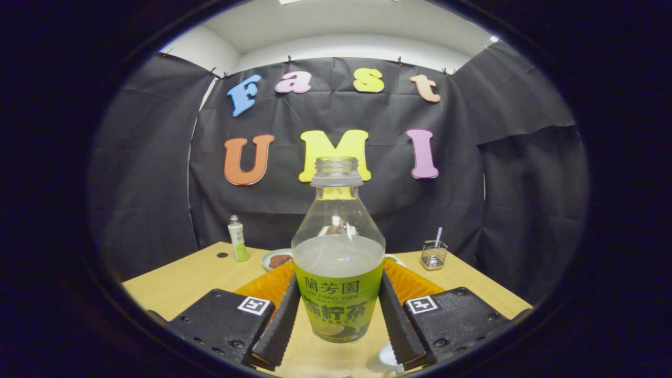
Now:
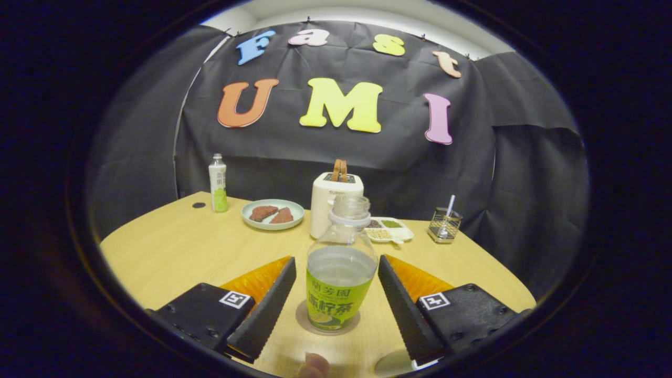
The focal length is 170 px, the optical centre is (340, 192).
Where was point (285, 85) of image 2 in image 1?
[281, 141]
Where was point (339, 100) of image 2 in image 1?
[331, 153]
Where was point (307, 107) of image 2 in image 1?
[304, 163]
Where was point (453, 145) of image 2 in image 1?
[440, 176]
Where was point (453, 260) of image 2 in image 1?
[442, 283]
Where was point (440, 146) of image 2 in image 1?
[427, 180]
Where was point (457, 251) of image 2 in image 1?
[446, 275]
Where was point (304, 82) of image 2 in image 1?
[297, 136]
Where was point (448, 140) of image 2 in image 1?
[434, 173]
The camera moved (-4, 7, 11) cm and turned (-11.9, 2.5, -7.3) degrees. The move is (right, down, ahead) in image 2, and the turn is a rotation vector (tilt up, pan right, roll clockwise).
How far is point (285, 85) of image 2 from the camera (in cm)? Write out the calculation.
Match in image 1: (281, 141)
Lens distortion: too large to triangulate
Depth ≈ 58.3 cm
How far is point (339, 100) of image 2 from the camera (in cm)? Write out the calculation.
Match in image 1: (331, 153)
Lens distortion: too large to triangulate
Depth ≈ 61.1 cm
